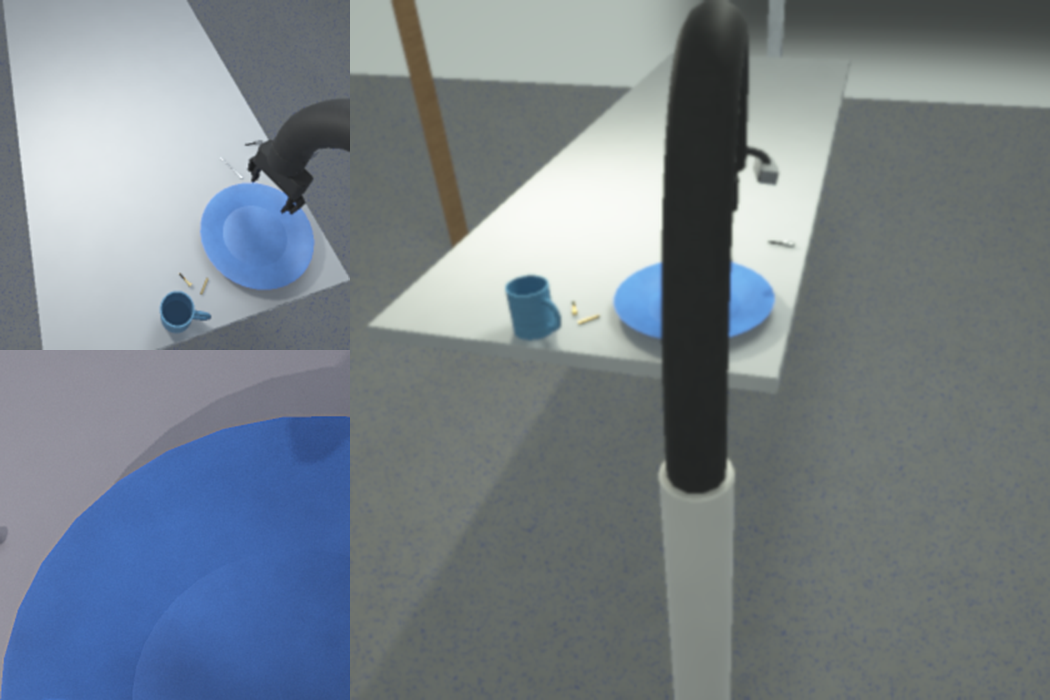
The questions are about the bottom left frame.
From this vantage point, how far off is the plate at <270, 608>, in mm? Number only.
202
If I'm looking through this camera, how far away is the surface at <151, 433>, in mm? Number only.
196
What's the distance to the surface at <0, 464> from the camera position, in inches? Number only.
7.8
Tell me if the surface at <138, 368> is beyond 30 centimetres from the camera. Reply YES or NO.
NO
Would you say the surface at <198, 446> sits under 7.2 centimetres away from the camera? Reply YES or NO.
NO
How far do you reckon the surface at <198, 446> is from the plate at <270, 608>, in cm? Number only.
8.2
